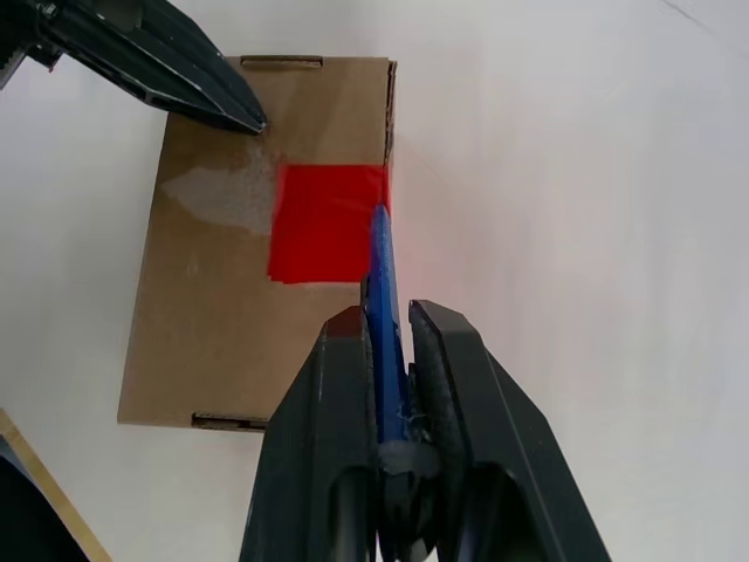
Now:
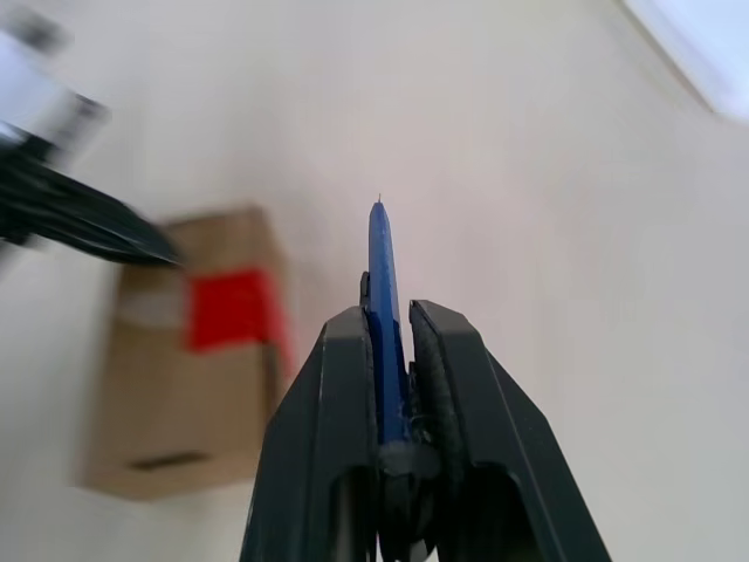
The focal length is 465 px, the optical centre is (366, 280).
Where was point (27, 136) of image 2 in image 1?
out of view
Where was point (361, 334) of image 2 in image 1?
on the gripper
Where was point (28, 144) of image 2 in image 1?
out of view
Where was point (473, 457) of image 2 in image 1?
on the gripper
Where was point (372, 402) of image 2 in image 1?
on the gripper
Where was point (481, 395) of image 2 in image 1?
on the gripper
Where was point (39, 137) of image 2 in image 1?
out of view
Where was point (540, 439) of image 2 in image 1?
on the gripper
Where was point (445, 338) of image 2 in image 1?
on the gripper
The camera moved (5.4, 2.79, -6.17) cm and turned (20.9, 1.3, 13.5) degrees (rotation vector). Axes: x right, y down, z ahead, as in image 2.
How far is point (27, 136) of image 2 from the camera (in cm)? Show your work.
Same point in image 1: out of view, so can't triangulate
Depth by eye ≈ 20.3 cm
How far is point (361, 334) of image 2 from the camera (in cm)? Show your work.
Same point in image 1: it moves with the camera, so can't triangulate
Depth by eye ≈ 7.6 cm
